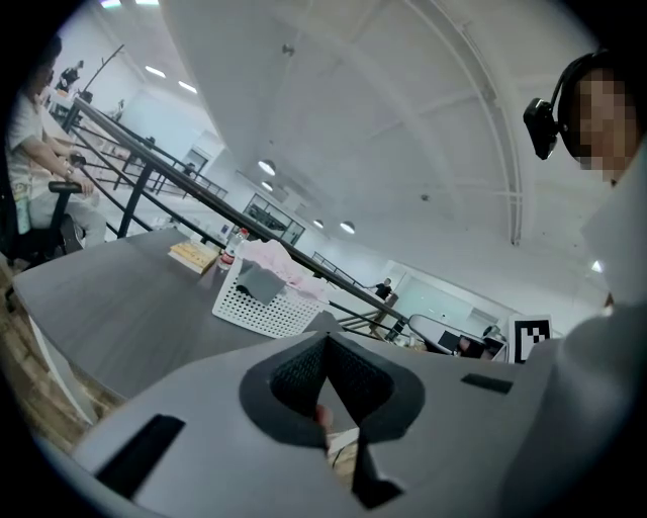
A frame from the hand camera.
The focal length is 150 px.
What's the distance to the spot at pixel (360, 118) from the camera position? Approx. 2.3m.
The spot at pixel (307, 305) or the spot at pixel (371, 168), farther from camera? The spot at pixel (371, 168).
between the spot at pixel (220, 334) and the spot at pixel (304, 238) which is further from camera The spot at pixel (304, 238).
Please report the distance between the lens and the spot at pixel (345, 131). Approx. 2.7m.
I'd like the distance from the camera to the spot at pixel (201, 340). Approx. 0.3m.
